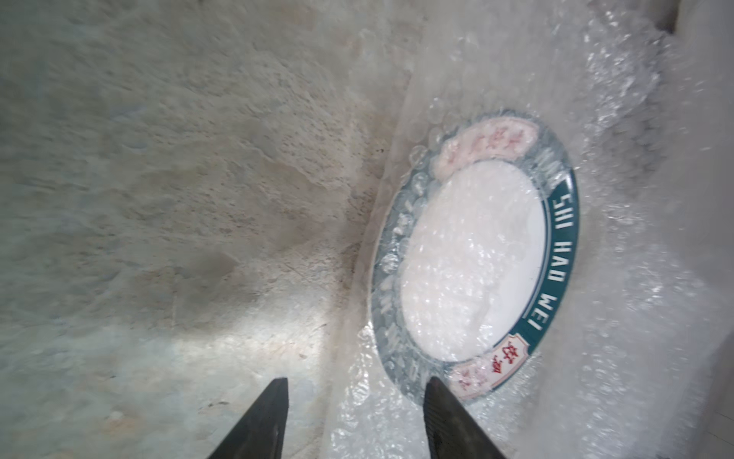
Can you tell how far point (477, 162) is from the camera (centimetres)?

15.1 centimetres

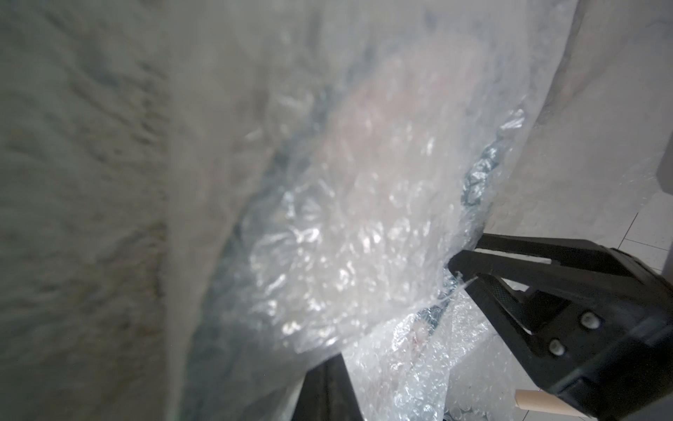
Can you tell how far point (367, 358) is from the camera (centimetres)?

13.0 centimetres

